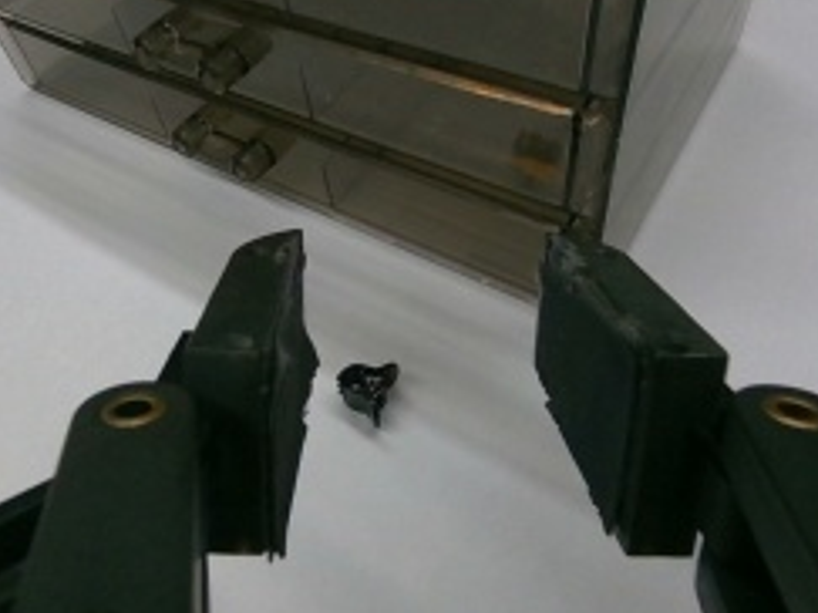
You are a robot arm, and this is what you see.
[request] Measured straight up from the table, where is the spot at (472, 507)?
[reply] 0.0 centimeters
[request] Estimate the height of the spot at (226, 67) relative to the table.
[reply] 5.4 centimeters
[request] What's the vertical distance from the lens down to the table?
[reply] 16.5 centimeters
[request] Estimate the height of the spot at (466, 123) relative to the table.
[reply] 5.6 centimeters
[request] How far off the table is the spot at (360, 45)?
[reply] 6.8 centimeters
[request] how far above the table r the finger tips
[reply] 7.4 centimeters
